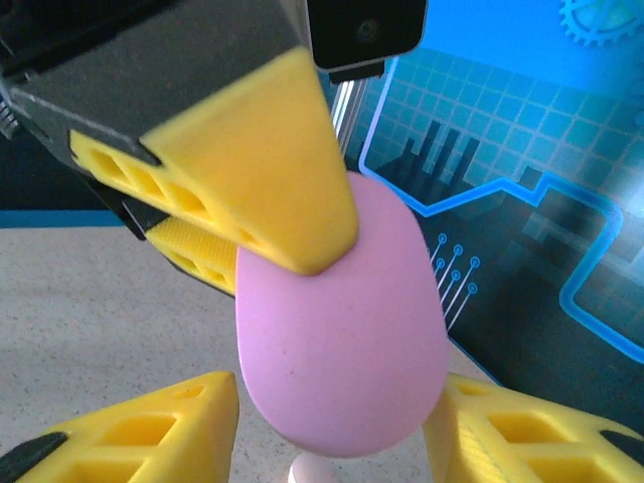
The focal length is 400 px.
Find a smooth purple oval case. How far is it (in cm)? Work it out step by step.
Position in the image: (343, 346)
Opposite edges: (238, 340), (438, 297)
Apparent size = sqrt((438 - 238)**2 + (340 - 297)**2) = 205 px
Actual size ~ 3.8 cm
Depth = focal length * actual size / apparent size = 400 * 3.8 / 205 = 7.4 cm
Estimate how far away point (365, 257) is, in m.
0.077
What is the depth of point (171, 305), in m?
0.535
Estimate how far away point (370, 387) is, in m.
0.068
